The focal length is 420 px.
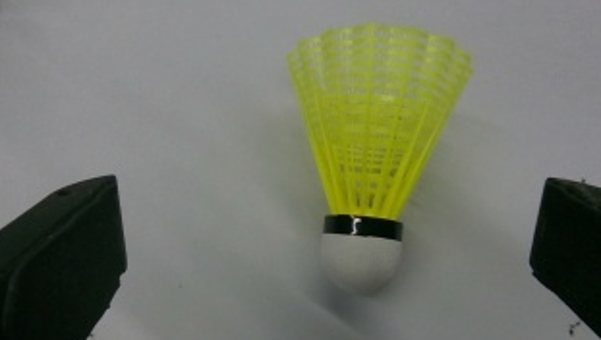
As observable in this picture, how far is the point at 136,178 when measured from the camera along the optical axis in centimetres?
16.8

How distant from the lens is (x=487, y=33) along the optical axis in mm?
200

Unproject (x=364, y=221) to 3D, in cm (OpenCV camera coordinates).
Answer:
(1.9, 1.6, 13.0)

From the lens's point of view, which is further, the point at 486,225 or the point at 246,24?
the point at 246,24

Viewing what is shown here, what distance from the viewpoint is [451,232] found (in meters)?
0.157

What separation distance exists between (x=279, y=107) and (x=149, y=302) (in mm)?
93

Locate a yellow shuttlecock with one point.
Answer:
(372,140)

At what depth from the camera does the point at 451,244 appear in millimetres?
155

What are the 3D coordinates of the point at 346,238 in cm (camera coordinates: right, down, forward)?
(1.4, 2.1, 13.1)

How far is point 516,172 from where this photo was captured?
0.550 ft

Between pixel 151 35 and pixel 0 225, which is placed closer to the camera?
pixel 0 225

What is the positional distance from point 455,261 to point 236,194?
0.085 meters

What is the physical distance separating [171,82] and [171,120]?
0.021 m

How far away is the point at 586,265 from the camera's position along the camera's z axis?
7.9cm

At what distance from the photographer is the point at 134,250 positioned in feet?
0.509

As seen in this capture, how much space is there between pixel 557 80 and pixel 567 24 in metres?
0.036

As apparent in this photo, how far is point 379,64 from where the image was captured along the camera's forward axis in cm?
12.8

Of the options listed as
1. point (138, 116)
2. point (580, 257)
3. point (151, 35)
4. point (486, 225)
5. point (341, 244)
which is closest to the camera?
point (580, 257)
